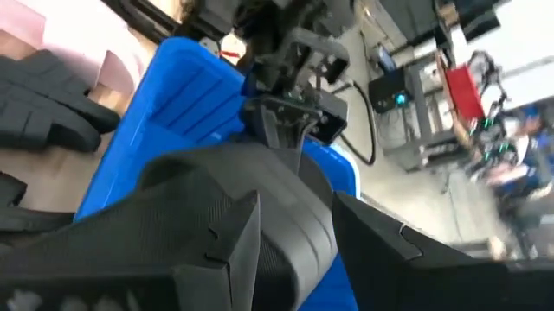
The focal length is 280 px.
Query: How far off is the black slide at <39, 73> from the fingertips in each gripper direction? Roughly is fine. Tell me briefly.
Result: It's 304mm to the left, 28mm up and 264mm forward.
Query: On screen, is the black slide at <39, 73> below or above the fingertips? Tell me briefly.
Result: The black slide at <39, 73> appears above the fingertips in the camera image.
